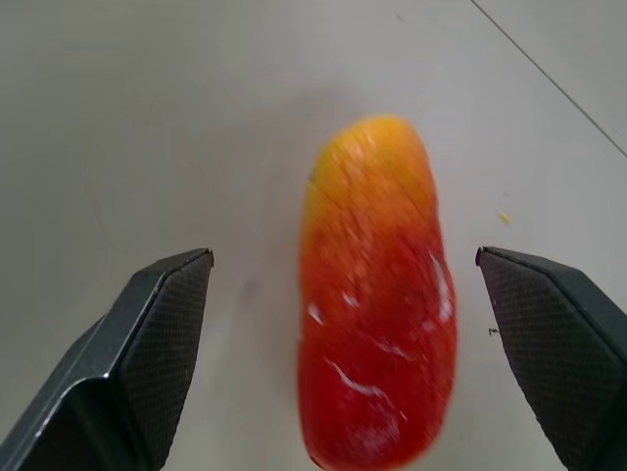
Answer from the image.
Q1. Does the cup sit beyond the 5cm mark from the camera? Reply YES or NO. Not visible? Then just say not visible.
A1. not visible

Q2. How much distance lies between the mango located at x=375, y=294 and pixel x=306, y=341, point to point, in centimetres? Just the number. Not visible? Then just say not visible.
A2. 2.2

